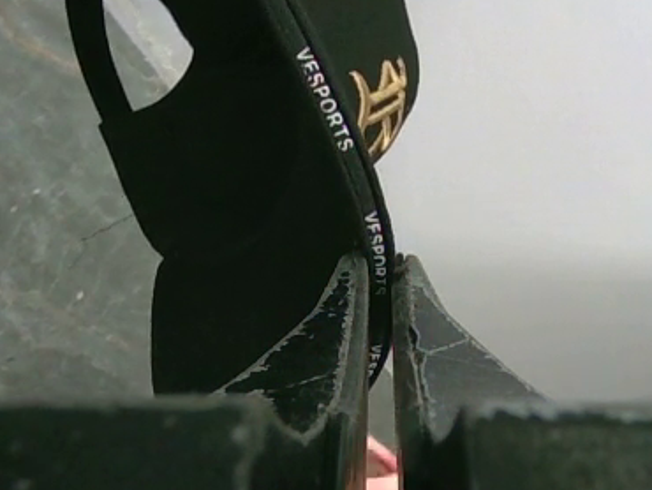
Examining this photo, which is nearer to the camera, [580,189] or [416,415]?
[416,415]

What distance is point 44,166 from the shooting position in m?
0.513

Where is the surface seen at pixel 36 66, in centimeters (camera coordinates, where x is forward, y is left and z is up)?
(54.2, 22.2, 13.8)

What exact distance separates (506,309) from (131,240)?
1.186ft

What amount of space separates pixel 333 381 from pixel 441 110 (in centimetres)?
53.1

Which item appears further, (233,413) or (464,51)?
(464,51)

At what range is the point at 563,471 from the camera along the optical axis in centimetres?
3.2

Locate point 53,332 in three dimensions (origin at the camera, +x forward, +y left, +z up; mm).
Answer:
(472, 177, -56)

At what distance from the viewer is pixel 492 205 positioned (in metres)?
0.620

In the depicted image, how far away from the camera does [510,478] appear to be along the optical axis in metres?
0.032

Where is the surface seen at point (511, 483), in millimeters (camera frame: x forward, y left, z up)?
(32, -9, -11)

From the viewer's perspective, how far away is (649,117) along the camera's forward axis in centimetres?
53.4

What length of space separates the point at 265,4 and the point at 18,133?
16.92 inches

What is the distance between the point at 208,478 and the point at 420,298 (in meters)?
0.082

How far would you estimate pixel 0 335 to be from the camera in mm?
444

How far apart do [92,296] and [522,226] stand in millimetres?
369

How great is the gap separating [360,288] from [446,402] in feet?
0.154

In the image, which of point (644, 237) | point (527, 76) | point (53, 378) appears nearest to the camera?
point (53, 378)

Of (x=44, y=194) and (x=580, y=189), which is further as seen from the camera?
(x=580, y=189)

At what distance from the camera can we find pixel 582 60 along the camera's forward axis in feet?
1.731

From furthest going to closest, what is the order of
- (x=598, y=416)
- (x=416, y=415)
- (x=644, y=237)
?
(x=644, y=237), (x=416, y=415), (x=598, y=416)

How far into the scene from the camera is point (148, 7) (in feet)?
2.072

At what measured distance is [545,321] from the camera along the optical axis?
2.208 ft
